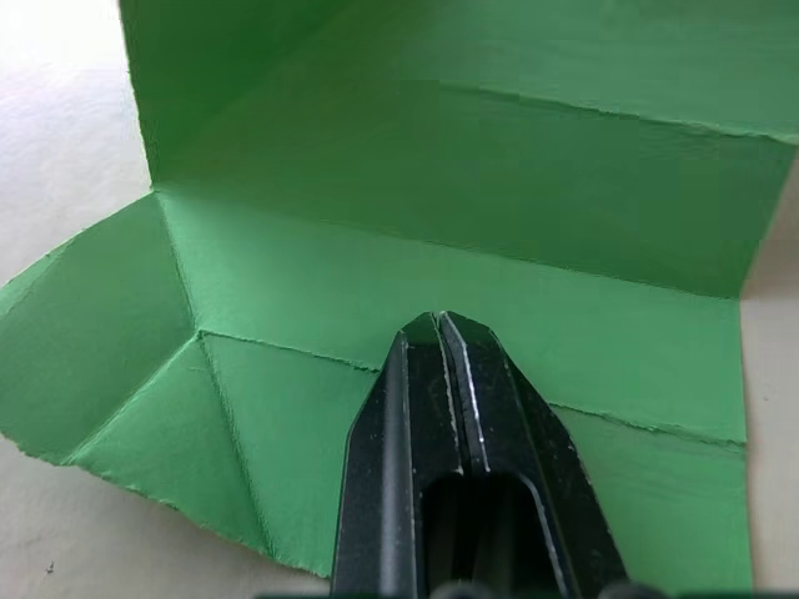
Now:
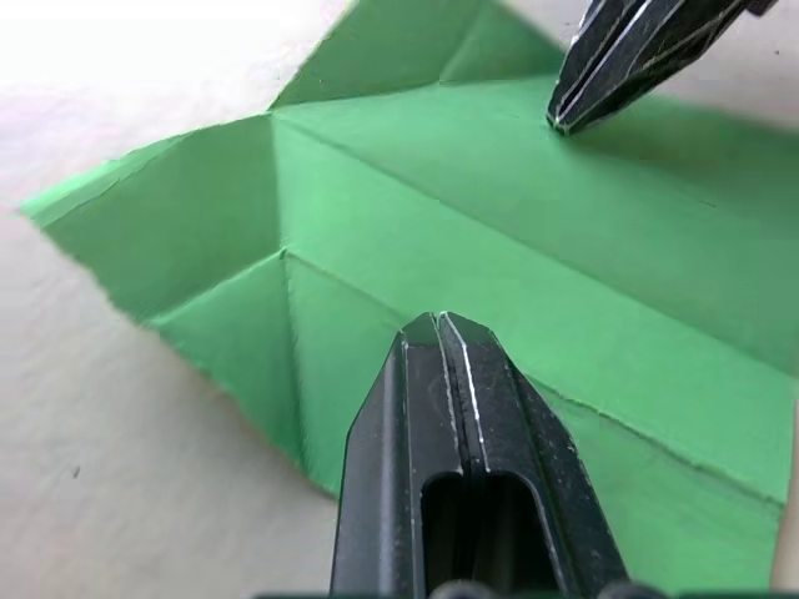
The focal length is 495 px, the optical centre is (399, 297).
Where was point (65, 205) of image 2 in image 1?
out of view
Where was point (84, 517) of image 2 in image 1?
out of view
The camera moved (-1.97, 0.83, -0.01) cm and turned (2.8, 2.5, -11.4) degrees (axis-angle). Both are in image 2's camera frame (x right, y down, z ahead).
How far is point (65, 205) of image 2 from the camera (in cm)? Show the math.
Same point in image 1: out of view, so can't triangulate
Estimated depth ≈ 9.1 cm
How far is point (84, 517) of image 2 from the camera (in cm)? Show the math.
Same point in image 1: out of view, so can't triangulate
Estimated depth ≈ 8.0 cm
